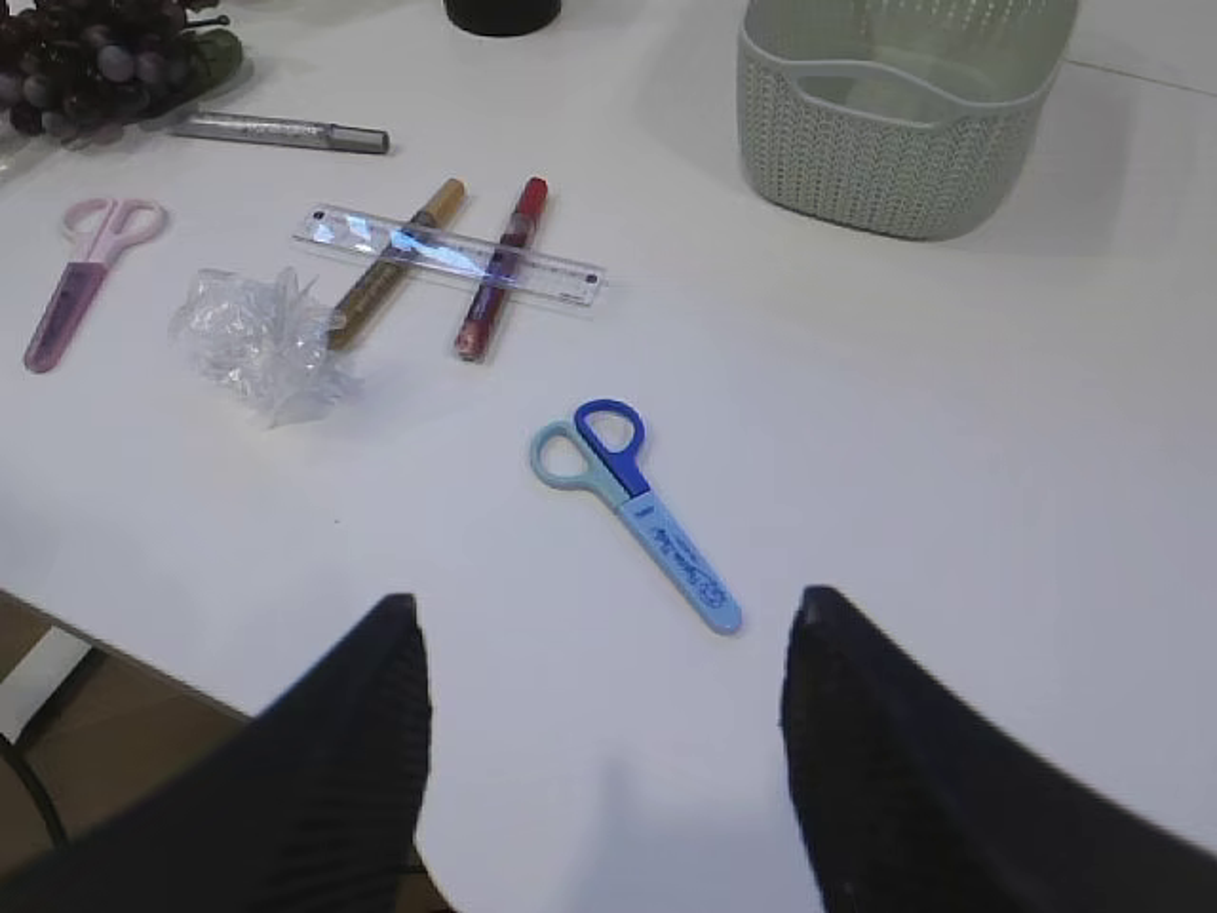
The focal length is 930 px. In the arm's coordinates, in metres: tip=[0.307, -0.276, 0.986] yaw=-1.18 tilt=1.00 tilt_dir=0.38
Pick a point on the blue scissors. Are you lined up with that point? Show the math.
Blue scissors: pixel (637, 510)
Where the gripper would land if lowered vertically: (577, 865)
Gap right in the image ≈ 0.024 m
Gap up in the image ≈ 0.133 m
Image right, in the arm's axes = (cos(yaw), sin(yaw)) = (cos(-1.18), sin(-1.18)) = (0.381, -0.925)
Image up, in the arm's axes = (-sin(yaw), cos(yaw)) = (0.925, 0.381)
Move = gap right * image right + gap up * image up = 0.024 * (0.381, -0.925) + 0.133 * (0.925, 0.381) = (0.132, 0.028) m
Goal = tip + move = (0.307, -0.276) + (0.132, 0.028) = (0.439, -0.248) m
Distance to move = sqrt(0.132^2 + 0.028^2) = 0.135 m
Lined up (within 0.02 m)? 0.135 >= 0.02, so no
